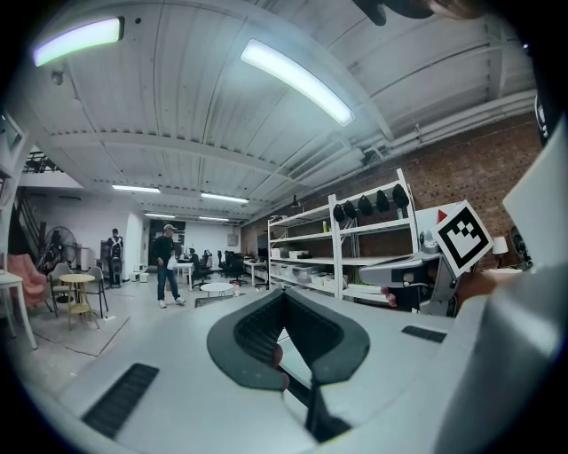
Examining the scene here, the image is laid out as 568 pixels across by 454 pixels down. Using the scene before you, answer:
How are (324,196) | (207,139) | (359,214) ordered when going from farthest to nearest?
(324,196) → (359,214) → (207,139)

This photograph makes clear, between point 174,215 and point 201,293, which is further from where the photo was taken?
point 174,215

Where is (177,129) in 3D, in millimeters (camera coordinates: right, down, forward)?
(-1564, -1413, 1406)

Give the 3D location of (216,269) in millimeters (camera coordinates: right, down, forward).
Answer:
(-3043, 2003, 5621)

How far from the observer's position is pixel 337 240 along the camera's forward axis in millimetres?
1797

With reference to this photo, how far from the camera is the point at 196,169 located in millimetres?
2501

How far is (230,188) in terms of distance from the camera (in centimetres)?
354.5

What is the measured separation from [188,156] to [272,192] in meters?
2.44

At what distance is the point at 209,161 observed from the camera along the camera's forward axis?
2.31 m

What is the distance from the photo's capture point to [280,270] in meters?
2.86

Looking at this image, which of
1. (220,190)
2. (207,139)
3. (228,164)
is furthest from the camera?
(220,190)

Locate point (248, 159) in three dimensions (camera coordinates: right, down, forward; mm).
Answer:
(-636, -1199, 2227)

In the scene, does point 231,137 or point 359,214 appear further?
point 359,214

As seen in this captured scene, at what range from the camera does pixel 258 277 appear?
5.12 m

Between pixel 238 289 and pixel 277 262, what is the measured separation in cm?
191.4

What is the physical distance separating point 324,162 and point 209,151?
1905mm

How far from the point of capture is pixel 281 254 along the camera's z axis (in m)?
2.88

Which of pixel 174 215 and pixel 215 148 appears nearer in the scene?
pixel 215 148

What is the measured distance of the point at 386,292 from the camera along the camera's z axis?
0.596 ft

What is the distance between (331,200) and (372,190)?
2.038 ft

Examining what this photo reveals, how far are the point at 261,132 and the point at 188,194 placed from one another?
115.25 inches

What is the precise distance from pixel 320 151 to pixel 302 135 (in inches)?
15.11

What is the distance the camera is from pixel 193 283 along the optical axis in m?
3.85
